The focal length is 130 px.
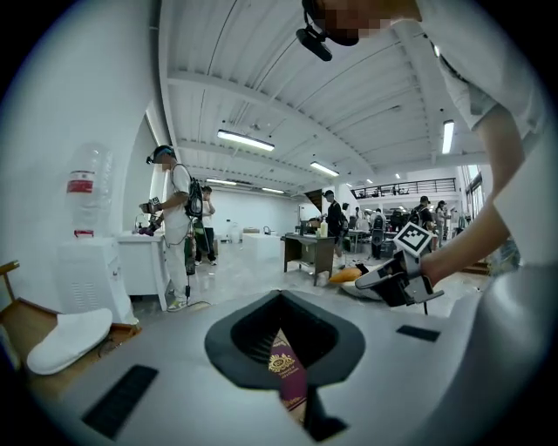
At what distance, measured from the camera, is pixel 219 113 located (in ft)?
6.465

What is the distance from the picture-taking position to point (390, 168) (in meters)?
3.531

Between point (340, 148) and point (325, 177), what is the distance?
2.292 meters

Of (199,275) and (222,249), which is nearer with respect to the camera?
(199,275)

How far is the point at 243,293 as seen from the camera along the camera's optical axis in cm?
167.8

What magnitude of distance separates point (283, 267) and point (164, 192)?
12.166 ft

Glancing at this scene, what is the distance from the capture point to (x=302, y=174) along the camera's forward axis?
4786mm

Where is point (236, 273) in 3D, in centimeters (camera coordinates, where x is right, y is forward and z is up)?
(-82.6, 244.0, -96.2)

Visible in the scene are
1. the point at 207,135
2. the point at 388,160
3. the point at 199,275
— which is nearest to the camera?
the point at 199,275

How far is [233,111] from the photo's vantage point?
1947mm

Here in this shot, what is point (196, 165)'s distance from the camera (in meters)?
4.262

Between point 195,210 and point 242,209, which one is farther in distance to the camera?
point 242,209

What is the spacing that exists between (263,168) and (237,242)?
10.904 ft

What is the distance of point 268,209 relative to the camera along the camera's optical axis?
575.1 cm

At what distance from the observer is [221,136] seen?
7.220ft

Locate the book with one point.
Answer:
[287,370]

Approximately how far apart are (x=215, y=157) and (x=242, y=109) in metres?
2.273

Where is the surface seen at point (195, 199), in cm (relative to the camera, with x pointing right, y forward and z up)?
(-88.1, 125.6, 26.7)
